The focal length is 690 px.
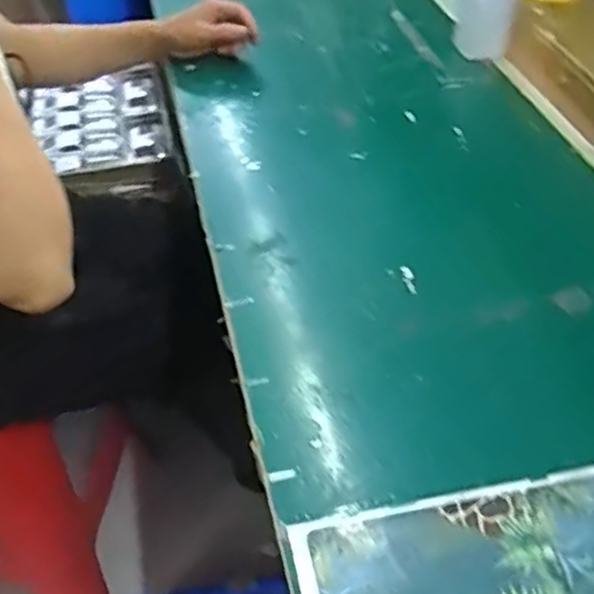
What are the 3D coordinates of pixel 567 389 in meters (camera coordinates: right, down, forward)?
(0.201, 0.069, 0.516)

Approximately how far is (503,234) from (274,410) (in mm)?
283

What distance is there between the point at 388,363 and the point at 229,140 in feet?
1.100

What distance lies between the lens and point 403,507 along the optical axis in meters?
0.447

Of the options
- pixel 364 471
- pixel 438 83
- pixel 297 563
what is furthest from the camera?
pixel 438 83

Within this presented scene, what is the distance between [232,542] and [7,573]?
1.252ft

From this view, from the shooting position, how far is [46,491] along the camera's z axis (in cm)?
119.8

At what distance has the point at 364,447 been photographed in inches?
18.89

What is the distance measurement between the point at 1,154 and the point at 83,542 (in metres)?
0.880

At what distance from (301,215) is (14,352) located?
0.355 metres

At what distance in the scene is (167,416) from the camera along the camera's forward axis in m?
1.225

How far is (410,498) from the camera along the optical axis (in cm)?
45.1

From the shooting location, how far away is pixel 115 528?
1.194 m

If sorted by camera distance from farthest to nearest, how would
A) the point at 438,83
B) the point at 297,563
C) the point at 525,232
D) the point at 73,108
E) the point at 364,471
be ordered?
the point at 73,108, the point at 438,83, the point at 525,232, the point at 364,471, the point at 297,563

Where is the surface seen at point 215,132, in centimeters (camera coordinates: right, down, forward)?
(-8.9, -18.0, 75.8)

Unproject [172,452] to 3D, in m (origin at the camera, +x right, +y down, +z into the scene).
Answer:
(-0.223, 0.278, 1.225)

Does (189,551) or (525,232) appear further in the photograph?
(189,551)

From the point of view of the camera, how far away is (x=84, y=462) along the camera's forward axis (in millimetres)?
1210

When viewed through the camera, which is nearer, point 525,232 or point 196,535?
point 525,232

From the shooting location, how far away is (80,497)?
1.196 meters

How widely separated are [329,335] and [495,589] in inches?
8.81

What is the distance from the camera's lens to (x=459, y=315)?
0.572m

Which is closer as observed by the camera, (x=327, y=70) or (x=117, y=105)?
(x=327, y=70)
